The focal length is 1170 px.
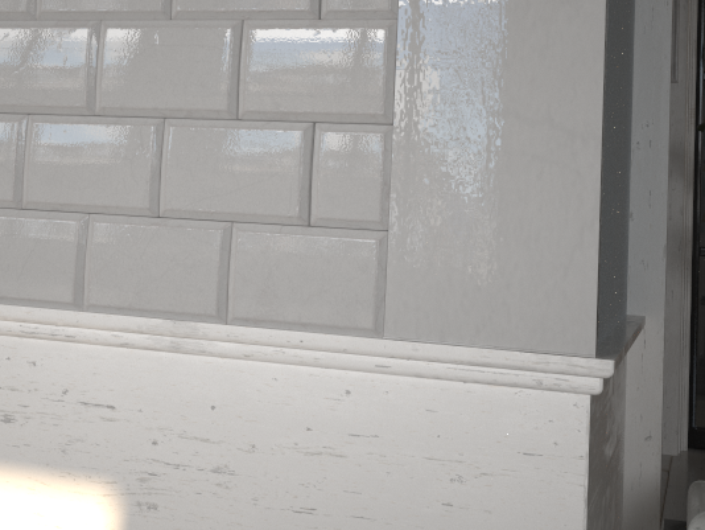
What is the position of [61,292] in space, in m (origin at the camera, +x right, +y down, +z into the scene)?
(-0.36, 0.03, 1.44)

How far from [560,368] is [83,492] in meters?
0.61

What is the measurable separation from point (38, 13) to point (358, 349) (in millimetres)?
585

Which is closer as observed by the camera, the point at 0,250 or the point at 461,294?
the point at 461,294

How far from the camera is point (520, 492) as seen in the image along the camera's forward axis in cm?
131

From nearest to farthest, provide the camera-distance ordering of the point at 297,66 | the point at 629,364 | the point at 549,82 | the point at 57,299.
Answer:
the point at 549,82 → the point at 297,66 → the point at 57,299 → the point at 629,364

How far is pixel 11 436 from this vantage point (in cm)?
150

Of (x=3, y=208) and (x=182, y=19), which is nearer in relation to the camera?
(x=182, y=19)

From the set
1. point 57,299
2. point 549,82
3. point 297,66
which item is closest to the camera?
point 549,82

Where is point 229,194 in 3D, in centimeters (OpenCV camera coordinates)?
(-15, -8, 137)

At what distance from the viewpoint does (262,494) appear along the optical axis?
140 cm

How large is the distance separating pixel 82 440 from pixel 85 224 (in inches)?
10.4

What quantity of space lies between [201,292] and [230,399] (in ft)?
0.43

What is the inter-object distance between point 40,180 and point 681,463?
2.75 meters

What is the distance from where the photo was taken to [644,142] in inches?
70.8

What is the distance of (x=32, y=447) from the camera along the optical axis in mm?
1488

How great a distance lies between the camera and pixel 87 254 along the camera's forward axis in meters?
1.43

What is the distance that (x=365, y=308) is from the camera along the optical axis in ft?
4.36

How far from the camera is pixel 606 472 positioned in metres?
1.52

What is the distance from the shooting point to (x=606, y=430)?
150 cm

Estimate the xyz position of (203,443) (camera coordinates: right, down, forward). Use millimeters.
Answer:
(-176, 208, 1419)

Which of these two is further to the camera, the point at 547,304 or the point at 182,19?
the point at 182,19

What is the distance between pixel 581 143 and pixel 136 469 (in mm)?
657
